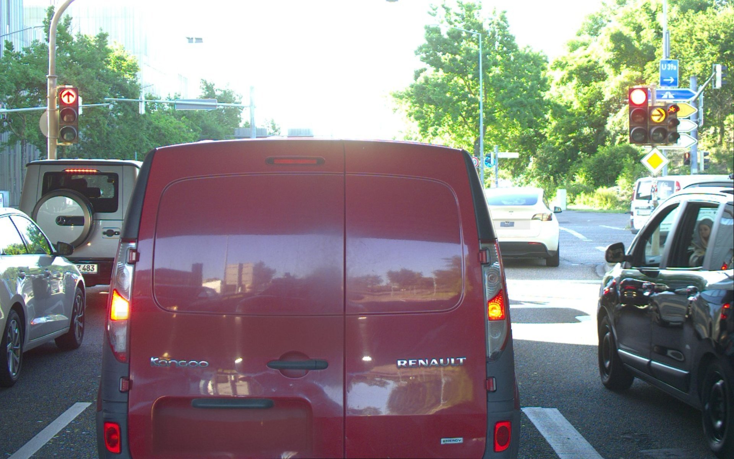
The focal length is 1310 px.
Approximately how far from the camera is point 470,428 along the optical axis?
16.8 ft

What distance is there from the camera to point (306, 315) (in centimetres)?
508

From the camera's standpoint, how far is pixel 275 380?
505 cm

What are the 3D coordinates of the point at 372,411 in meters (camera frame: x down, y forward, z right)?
(0.72, 5.07, 0.03)

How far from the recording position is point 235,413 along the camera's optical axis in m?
5.05

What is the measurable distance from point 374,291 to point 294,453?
0.69 metres

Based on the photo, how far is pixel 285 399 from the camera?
16.6 feet

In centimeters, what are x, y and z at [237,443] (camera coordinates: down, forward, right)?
(83, 502, -49)

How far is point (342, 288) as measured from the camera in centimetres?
506

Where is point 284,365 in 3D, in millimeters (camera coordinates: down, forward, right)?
(542, 5080, -312)

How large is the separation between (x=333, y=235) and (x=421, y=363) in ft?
1.98

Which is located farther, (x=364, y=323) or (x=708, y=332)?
(x=708, y=332)

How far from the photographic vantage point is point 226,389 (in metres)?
5.09

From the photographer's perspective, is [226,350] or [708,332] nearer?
[226,350]

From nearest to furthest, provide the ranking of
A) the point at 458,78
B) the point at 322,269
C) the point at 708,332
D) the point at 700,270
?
the point at 322,269 < the point at 708,332 < the point at 700,270 < the point at 458,78

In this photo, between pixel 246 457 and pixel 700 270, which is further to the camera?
pixel 700 270

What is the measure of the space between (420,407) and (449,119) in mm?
69454

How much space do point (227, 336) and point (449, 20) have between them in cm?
6654

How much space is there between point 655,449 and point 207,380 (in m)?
3.95

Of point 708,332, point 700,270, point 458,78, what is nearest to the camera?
point 708,332

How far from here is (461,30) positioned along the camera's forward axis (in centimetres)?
7404

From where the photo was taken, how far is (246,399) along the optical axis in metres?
5.05

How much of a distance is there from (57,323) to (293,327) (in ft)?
22.7
